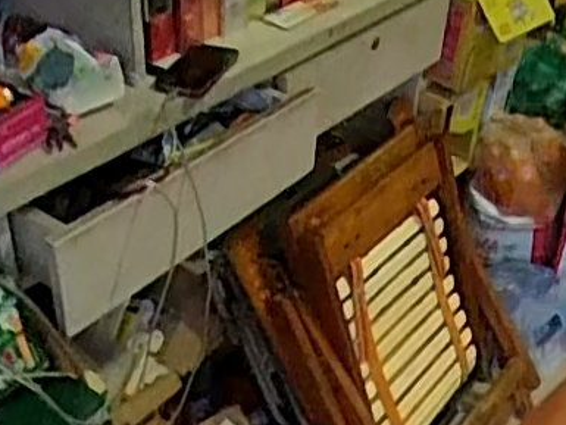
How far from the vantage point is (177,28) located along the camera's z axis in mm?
1501

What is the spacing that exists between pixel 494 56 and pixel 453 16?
27.3cm

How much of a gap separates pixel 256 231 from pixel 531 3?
1167 mm

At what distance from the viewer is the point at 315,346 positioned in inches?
64.04

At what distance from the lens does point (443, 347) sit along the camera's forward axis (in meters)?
1.95

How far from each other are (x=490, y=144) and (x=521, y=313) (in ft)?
1.67

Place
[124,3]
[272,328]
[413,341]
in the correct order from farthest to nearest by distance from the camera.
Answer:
1. [413,341]
2. [272,328]
3. [124,3]

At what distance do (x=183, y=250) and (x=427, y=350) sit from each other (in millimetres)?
878

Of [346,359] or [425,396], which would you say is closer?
[346,359]

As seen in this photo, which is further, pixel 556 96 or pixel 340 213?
pixel 556 96

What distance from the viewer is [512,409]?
200.7 cm

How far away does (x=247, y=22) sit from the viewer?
169.0 centimetres

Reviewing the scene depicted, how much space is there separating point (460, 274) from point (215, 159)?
0.86 metres

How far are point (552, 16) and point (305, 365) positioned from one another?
4.309 ft

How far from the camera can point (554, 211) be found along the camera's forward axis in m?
2.49

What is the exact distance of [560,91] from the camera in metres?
2.50

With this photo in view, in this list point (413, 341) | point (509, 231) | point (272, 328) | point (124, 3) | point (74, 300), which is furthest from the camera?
point (509, 231)

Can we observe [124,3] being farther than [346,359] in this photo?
No

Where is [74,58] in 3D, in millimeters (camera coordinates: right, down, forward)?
(-297, -220, 1240)

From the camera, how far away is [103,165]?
1.14 m

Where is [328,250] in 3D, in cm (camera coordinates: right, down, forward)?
(8.9, 7.4, 165.3)

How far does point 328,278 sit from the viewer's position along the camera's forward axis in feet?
5.41

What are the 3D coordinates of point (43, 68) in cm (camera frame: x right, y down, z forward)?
(-34.7, -20.9, 126.3)
